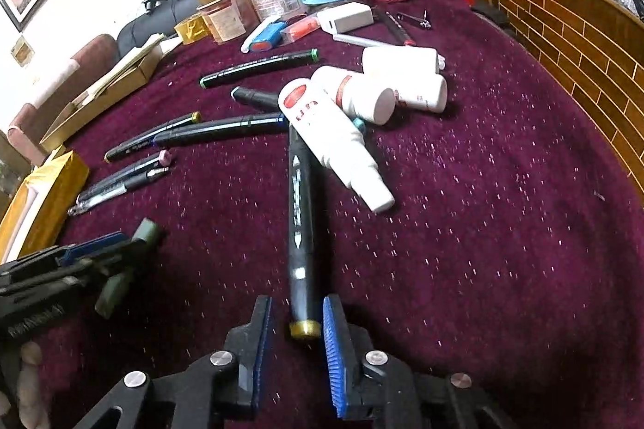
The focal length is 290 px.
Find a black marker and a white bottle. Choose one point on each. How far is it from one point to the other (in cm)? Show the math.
Black marker: pixel (285, 60), depth ≈ 25.9 cm
White bottle: pixel (321, 123), depth ≈ 16.0 cm
Gap in the image plane ≈ 11.8 cm
Depth gap = 25.9 - 16.0 = 9.9 cm
Total distance = sqrt(gap in the image plane^2 + depth gap^2) = sqrt(11.8^2 + 9.9^2) = 15.4 cm
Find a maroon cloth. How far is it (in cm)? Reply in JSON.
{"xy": [511, 267], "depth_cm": 11.0}
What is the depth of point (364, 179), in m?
0.14
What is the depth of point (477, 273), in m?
0.12
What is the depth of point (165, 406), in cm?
6.3
